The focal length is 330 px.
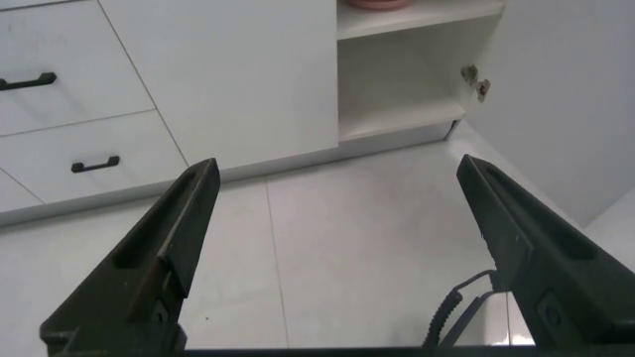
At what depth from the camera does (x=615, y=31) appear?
512 mm

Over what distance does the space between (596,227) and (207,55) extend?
0.97m

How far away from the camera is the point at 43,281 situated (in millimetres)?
781

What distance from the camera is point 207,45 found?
591 mm

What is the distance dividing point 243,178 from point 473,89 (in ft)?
2.19

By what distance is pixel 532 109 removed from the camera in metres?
0.70

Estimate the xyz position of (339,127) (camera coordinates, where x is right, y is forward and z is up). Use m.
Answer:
(0.066, 0.888, 0.148)

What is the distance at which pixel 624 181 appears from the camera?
565 millimetres

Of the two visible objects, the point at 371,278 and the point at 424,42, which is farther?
the point at 424,42

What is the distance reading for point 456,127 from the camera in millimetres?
1003

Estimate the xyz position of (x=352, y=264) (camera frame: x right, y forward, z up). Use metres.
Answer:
(0.087, 0.767, -0.194)

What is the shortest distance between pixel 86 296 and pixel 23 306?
95.8 centimetres

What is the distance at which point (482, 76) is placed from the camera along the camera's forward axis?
803 millimetres

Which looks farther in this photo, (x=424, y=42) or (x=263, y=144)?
(x=424, y=42)

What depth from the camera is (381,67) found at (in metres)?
1.05

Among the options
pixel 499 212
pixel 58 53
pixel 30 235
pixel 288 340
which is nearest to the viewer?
pixel 499 212

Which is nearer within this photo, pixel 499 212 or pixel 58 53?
pixel 499 212

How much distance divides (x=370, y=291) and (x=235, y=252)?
336mm

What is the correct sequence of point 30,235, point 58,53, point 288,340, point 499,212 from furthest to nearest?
point 30,235, point 288,340, point 58,53, point 499,212

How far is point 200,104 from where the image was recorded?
26.86 inches

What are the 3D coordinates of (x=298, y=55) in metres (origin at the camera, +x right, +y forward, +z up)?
(-0.035, 0.647, 0.252)

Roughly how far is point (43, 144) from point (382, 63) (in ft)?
3.07

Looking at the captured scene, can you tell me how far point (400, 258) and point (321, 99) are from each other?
0.41 m
